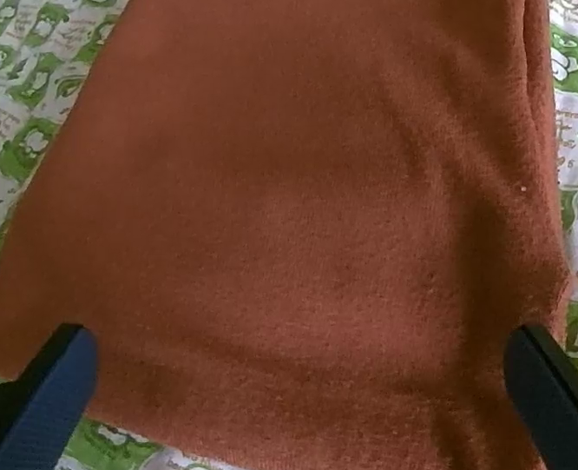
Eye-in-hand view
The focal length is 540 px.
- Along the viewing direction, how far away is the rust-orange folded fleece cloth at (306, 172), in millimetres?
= 200
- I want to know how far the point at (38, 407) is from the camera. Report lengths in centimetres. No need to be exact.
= 9
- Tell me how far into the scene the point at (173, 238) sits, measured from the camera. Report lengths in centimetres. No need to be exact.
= 20
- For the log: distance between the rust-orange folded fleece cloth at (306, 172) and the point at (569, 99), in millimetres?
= 138
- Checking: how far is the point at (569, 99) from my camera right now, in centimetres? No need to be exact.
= 23
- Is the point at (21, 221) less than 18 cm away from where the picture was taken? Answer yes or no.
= No.
